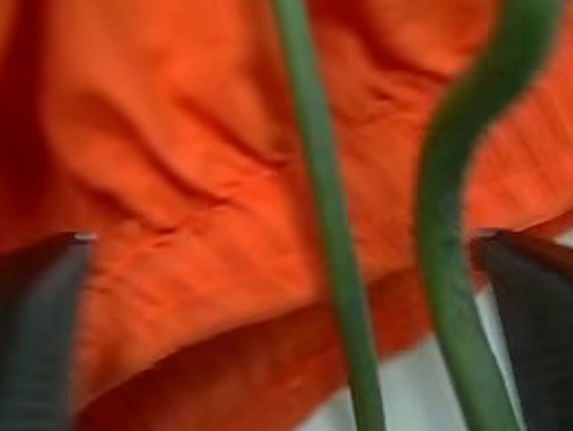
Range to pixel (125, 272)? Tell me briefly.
The depth of pixel (125, 272) is 10.8 cm.

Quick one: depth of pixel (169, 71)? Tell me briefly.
In this image, the depth of pixel (169, 71) is roughly 11.3 cm.

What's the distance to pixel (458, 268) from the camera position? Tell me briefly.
Along the camera's viewing axis, pixel (458, 268) is 11.5 cm out.

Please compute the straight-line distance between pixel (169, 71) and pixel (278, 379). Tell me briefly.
As the crow flies, pixel (169, 71) to pixel (278, 379) is 4.4 cm.

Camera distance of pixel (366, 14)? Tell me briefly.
In camera coordinates, pixel (366, 14) has a depth of 12.0 cm.

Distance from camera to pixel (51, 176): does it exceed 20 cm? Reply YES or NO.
NO

